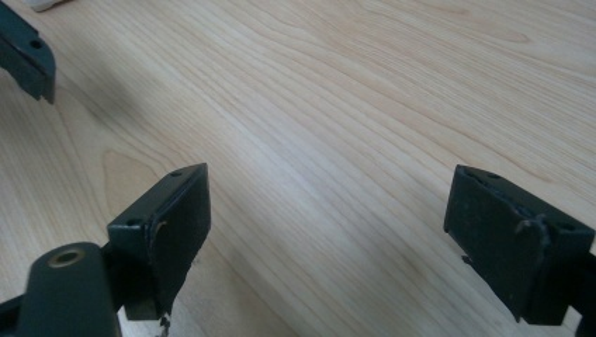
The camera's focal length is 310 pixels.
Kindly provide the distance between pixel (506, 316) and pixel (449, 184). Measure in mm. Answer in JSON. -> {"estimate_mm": 52}
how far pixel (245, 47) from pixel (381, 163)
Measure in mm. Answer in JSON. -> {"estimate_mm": 107}
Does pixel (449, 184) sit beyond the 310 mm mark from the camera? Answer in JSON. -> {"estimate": false}
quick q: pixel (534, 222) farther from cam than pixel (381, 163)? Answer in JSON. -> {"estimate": false}
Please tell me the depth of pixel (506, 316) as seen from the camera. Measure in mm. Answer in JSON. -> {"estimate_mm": 102}
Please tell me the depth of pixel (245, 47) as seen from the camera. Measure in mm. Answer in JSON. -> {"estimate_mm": 181}
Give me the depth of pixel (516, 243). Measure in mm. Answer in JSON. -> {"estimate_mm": 68}
